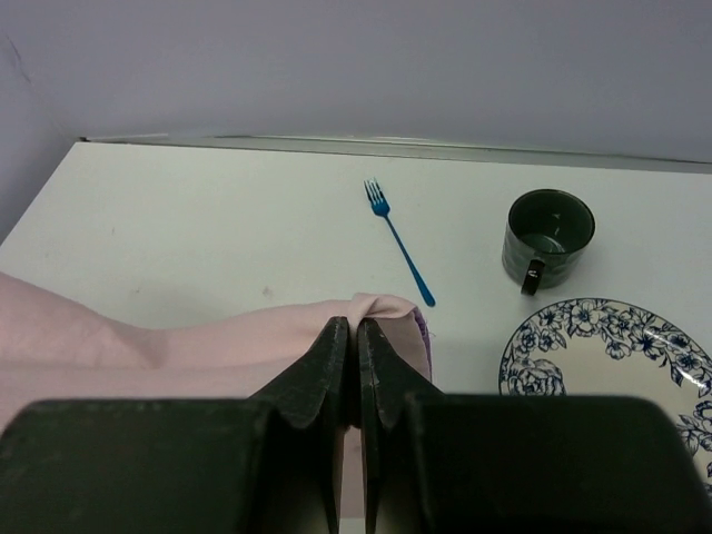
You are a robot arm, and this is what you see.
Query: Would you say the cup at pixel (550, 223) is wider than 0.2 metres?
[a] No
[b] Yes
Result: [a] No
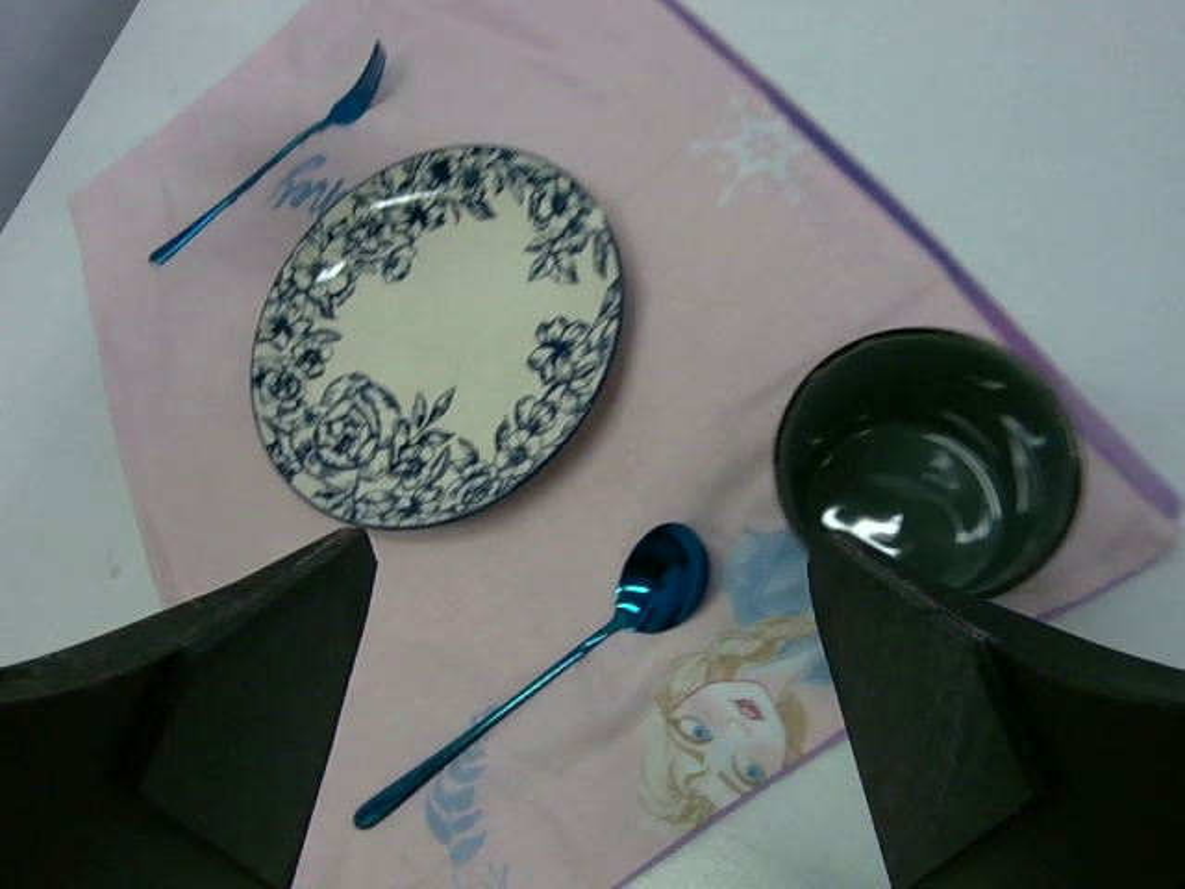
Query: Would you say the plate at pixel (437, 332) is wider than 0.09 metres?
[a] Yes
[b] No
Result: [a] Yes
